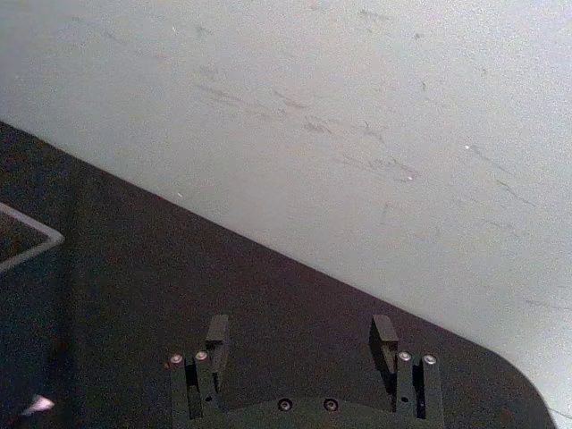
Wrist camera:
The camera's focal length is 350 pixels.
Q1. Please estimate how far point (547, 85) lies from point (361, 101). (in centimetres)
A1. 16.7 cm

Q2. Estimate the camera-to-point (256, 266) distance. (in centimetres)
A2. 41.1 cm

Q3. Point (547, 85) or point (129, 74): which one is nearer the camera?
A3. point (547, 85)

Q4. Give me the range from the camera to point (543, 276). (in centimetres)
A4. 37.9 cm

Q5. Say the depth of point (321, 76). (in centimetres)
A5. 37.4 cm

